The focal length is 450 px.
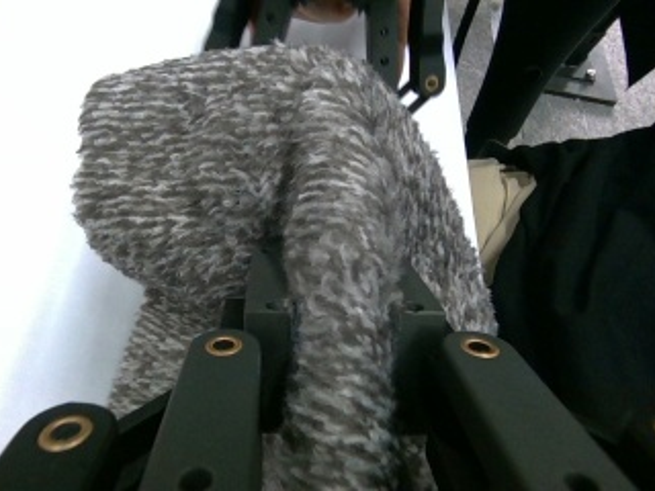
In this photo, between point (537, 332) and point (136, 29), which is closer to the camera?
point (136, 29)

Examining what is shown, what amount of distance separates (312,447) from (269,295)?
0.087 ft

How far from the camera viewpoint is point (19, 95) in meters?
0.225

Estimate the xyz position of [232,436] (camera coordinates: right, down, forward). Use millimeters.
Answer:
(-11, 23, 52)

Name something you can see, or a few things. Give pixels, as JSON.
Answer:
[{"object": "grey sock", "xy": [281, 205]}]

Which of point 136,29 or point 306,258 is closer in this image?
point 306,258

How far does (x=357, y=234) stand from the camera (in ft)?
0.261

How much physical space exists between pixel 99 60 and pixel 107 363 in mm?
174

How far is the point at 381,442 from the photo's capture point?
0.231 feet

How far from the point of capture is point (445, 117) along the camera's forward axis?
277 mm

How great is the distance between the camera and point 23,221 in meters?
0.197

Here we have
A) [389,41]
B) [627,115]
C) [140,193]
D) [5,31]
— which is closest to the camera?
[140,193]

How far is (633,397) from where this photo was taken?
259 millimetres

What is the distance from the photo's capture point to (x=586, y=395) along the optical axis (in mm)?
265

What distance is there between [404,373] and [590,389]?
0.237 meters

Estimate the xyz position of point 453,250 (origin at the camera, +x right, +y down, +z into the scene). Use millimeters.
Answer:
(28, 1, 104)

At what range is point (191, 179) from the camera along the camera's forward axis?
0.095 meters

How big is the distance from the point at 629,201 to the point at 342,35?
22.5cm
